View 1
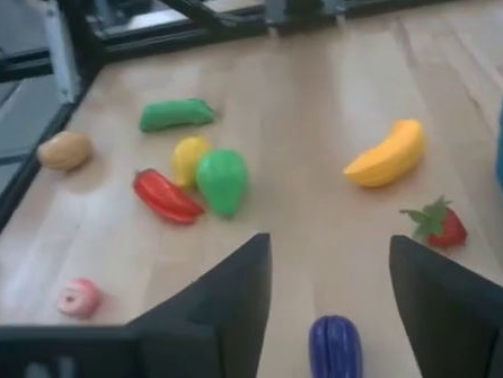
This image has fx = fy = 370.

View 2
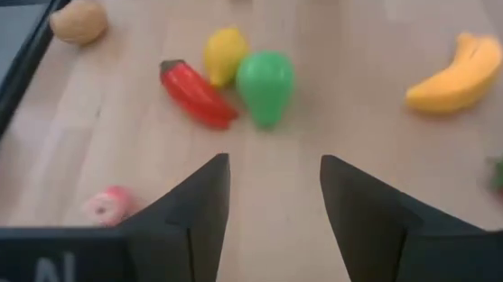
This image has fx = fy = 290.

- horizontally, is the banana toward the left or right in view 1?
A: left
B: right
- B
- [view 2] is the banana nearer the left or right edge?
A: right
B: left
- A
